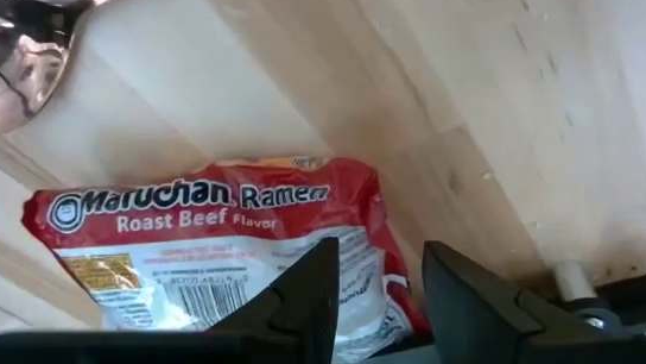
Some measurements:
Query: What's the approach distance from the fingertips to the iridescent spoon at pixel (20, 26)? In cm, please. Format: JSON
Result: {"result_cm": 2.9}
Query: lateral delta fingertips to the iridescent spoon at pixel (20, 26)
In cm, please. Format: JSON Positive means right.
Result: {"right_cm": -10.9}
